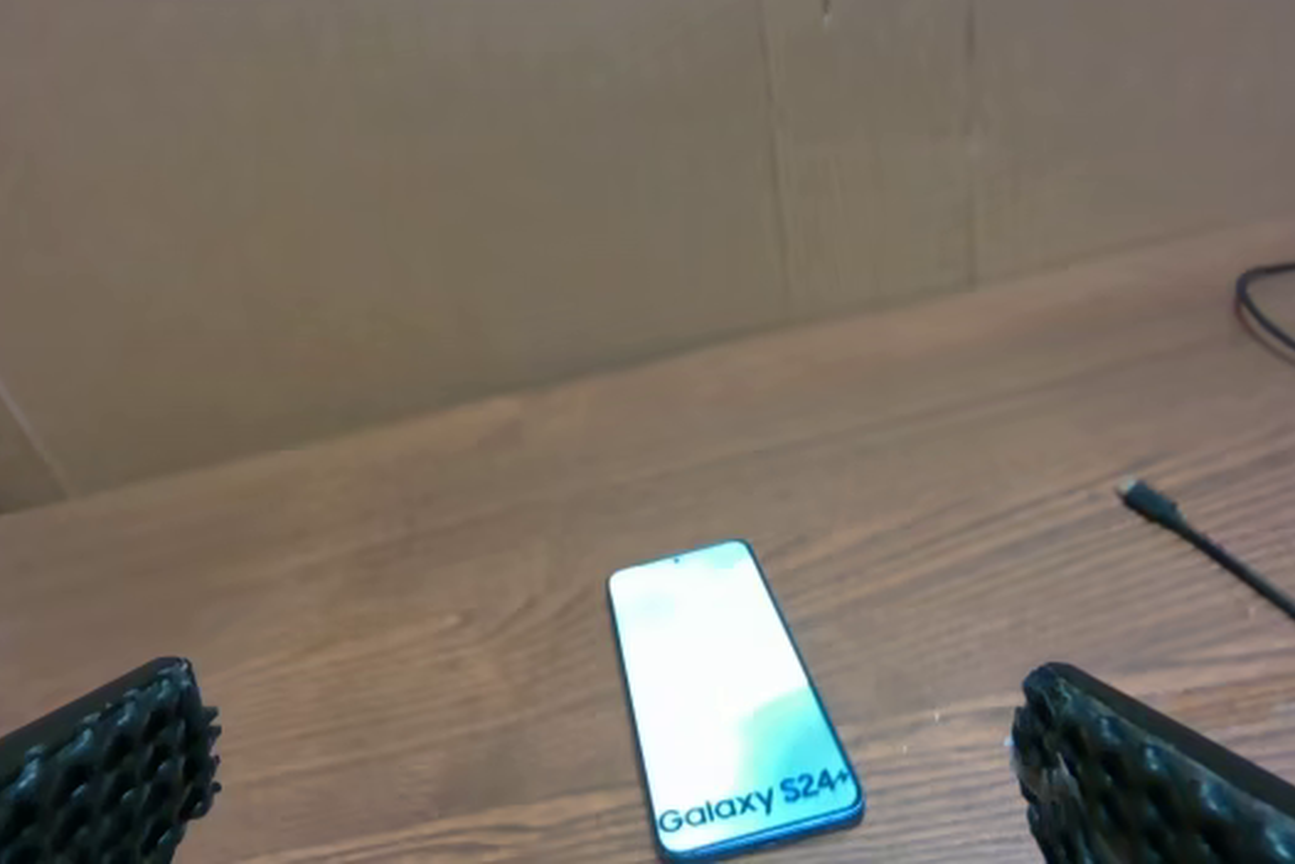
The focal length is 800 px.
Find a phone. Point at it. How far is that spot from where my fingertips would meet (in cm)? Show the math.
Where the fingertips would meet: at (589, 705), depth ≈ 9.5 cm
Phone: at (752, 779), depth ≈ 29.6 cm
Forward = object depth − fingertip depth = 29.6 − 9.5 = 20.1 cm
Right of the fingertips ≈ 5.8 cm
Down from the fingertips ≈ 9.8 cm
Distance = √(forward² + right² + down²) = √(20.1² + 5.8² + 9.8²) = 23.1 cm
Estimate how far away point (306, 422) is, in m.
0.69
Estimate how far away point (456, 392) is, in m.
0.67
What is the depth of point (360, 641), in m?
0.43
